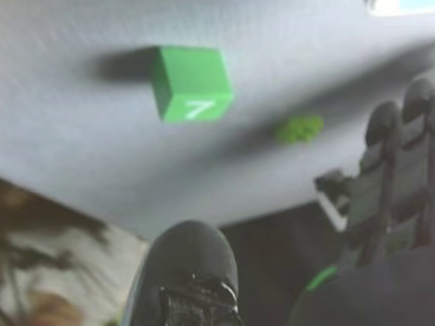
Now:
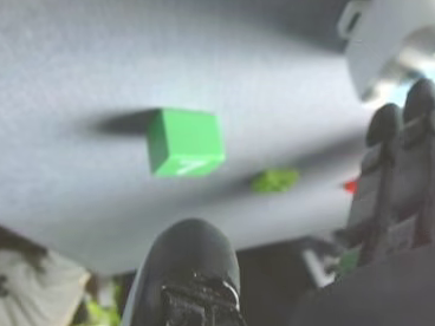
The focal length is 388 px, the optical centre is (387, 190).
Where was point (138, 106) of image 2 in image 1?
[135, 46]
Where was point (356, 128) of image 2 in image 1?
[376, 56]
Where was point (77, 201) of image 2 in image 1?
[105, 162]
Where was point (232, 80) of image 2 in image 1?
[227, 5]
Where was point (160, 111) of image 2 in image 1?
[158, 50]
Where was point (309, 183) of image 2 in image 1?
[335, 129]
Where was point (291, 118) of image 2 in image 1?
[302, 50]
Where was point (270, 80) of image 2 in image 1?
[269, 1]
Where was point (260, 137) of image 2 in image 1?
[273, 76]
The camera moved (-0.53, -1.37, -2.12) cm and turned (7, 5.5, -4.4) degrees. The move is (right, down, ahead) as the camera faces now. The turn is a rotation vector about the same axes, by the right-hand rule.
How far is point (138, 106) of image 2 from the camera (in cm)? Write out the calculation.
Match in image 1: (135, 46)
Lens distortion: small
Without the rotation = (135, 46) rotated by (-7, -5.5, 4.4) degrees = (101, 70)
Shift in x = 101 - 138 = -37 px
Pixels from centre = 101 - 387 = -286 px
Depth = (focal length × move right - pixels from centre × move ahead) / shift = (388 × (-0.53) - (-286) × (-2.12)) / (-37) = (-205.64 - 606.32) / (-37) = -811.96 / (-37) = 21.9 cm
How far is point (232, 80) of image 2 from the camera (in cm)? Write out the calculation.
Match in image 1: (227, 5)
Lens distortion: small
Without the rotation = (227, 5) rotated by (-7, -5.5, 4.4) degrees = (204, 41)
Shift in y = 41 - 80 = -39 px
Pixels from centre = 41 - 190 = -149 px
Depth = (focal length × move down - pixels from centre × move ahead) / shift = (388 × (-1.37) - (-149) × (-2.12)) / (-39) = (-531.56 - 315.88) / (-39) = -847.44 / (-39) = 21.7 cm
